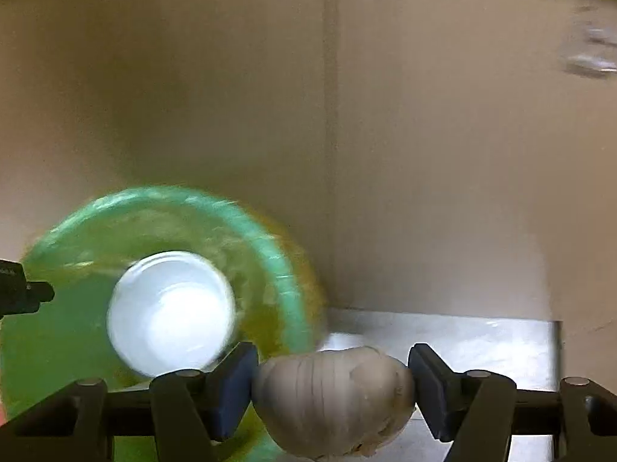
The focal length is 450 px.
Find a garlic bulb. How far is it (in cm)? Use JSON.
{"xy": [331, 410], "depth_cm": 11.0}
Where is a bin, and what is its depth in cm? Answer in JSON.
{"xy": [47, 356], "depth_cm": 38.8}
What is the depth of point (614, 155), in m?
0.295
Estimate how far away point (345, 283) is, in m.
0.642
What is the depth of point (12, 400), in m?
0.331
